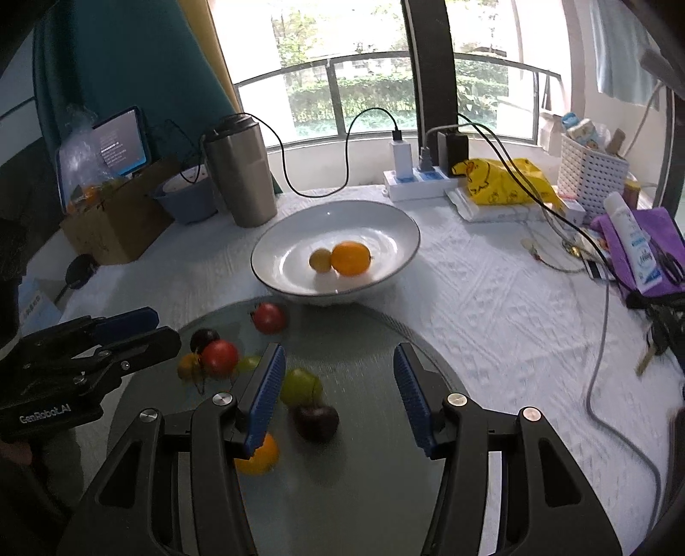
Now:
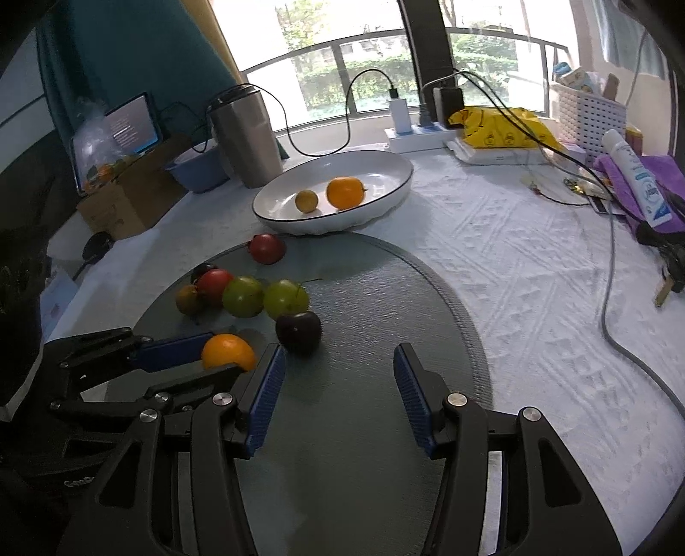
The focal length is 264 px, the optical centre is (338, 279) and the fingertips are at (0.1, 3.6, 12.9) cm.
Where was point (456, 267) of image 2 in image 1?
[460, 350]
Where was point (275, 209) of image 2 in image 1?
[276, 272]
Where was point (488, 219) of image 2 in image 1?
[491, 293]
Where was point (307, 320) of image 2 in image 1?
[326, 415]
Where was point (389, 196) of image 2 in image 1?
[399, 270]
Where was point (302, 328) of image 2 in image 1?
[321, 424]
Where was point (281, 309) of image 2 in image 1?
[297, 400]
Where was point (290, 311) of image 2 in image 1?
[306, 403]
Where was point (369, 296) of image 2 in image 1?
[378, 382]
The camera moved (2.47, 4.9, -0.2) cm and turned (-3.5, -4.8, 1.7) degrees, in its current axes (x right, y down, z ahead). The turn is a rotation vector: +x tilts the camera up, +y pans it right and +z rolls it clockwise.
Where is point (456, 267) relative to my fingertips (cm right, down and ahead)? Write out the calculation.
Same point in image 1: (460, 350)
Lens distortion: too large to triangulate
Depth by eye ≈ 17.8 cm
Right of the camera ≈ 8.5 cm
Down from the camera ≈ -0.8 cm
Offset = (right, down, depth) - fingertips = (8.5, -0.8, 17.8) - (0.1, 3.6, 12.9) = (8.4, -4.4, 4.9) cm
Between the fingers? no
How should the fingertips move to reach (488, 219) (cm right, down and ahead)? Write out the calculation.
Same point in image 1: (491, 293)
Lens distortion: too large to triangulate
Depth by eye ≈ 20.5 cm
Right of the camera ≈ 13.4 cm
Down from the camera ≈ -5.4 cm
Offset = (right, down, depth) - fingertips = (13.4, -5.4, 20.5) - (0.1, 3.6, 12.9) = (13.3, -9.0, 7.6) cm
Between the fingers? no
